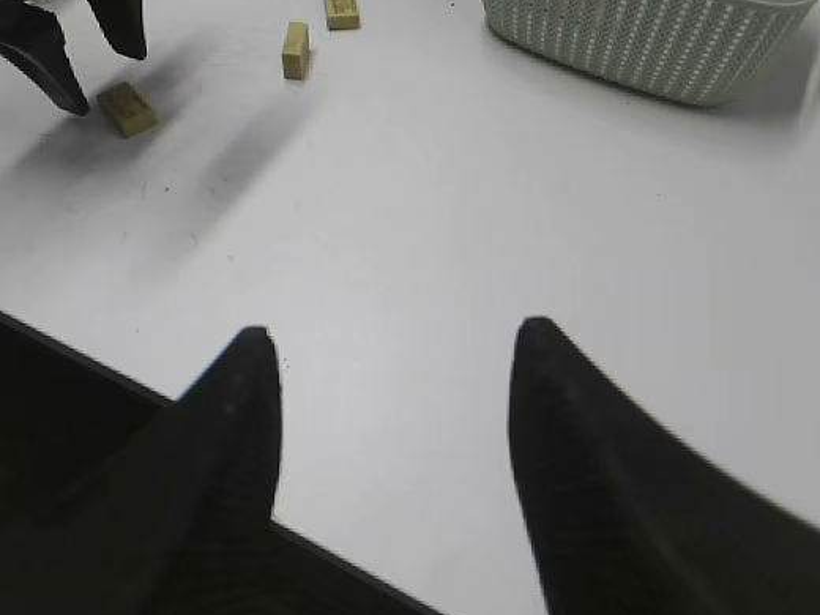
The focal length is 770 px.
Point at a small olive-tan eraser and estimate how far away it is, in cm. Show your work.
Position in the image: (297, 43)
Endpoints: (295, 22), (295, 79)
Size in pixels = 79 − 22 = 57 px
True size ≈ 3.6 cm
Distance = focal length × true size / size in pixels = 770 × 3.6 / 57 = 48.6 cm
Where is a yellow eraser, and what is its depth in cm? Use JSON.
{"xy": [342, 3], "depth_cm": 52.3}
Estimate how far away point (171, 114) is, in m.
0.465
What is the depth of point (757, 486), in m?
0.338
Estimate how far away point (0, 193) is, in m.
0.424
